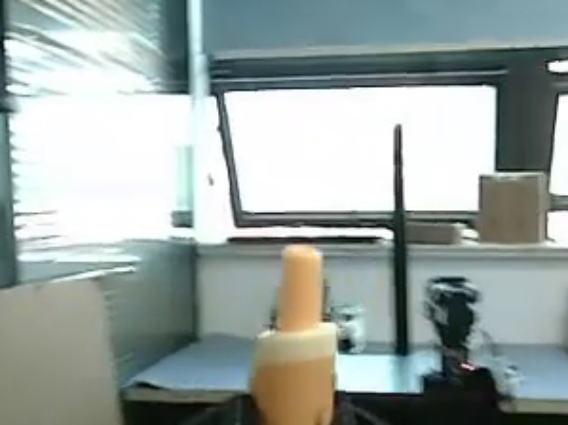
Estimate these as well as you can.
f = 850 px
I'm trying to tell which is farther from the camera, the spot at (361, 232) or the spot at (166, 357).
spot at (361, 232)

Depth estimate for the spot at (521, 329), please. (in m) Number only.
1.98

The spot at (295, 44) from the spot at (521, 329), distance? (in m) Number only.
0.88

